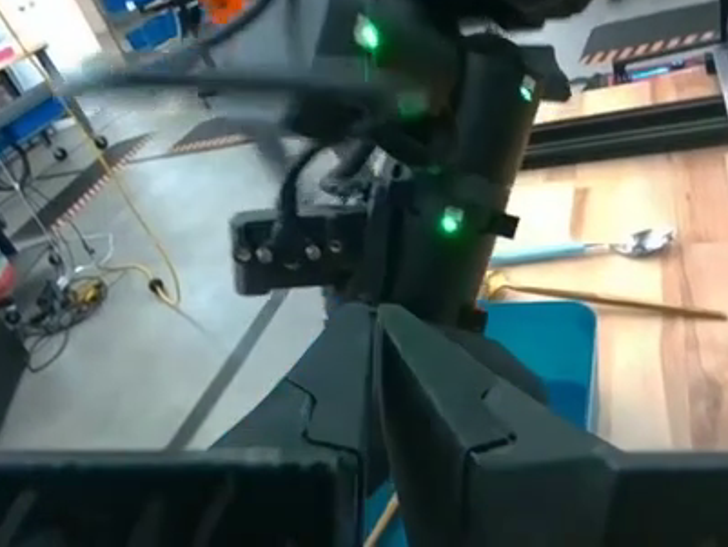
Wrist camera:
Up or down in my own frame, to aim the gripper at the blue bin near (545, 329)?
down
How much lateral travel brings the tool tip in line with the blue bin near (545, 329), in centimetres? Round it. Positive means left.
-14
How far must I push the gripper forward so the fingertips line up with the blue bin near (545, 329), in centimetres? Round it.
25
